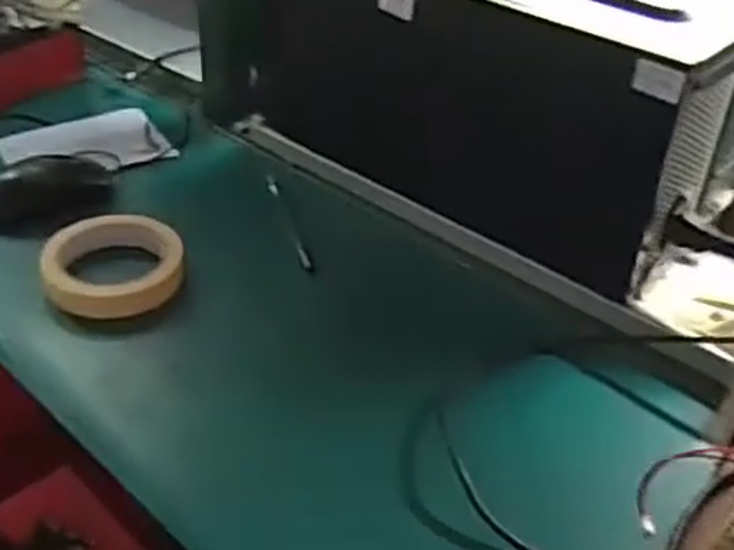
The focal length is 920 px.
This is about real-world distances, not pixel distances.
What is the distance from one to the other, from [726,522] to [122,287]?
410mm

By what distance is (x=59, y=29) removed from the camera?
885 mm

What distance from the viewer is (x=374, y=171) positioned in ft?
2.653

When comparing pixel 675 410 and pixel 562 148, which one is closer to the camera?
pixel 675 410

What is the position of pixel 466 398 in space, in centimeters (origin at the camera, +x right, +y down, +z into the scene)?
(5.9, 7.6, 58.0)

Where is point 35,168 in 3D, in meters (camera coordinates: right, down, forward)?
(-0.280, -0.090, 0.743)

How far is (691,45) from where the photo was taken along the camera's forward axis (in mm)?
572

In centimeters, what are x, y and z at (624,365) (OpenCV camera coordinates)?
(16.7, 5.9, 62.6)

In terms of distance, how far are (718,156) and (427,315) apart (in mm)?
230

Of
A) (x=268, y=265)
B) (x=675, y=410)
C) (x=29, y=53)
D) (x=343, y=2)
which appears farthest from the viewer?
(x=29, y=53)

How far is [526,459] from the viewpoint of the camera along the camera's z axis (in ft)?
1.790

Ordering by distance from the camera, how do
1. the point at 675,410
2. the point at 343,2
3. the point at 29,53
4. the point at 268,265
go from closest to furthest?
the point at 675,410, the point at 268,265, the point at 343,2, the point at 29,53

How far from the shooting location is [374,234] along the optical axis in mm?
714

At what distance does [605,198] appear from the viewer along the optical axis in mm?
732

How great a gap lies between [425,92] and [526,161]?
0.342 feet

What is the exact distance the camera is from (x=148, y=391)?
0.604m

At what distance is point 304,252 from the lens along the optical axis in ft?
2.314

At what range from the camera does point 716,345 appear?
0.615 meters

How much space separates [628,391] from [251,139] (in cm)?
40.5

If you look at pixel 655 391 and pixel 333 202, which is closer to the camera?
pixel 655 391

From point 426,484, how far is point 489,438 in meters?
0.048

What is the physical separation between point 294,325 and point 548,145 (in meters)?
0.263

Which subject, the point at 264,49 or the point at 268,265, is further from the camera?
the point at 264,49
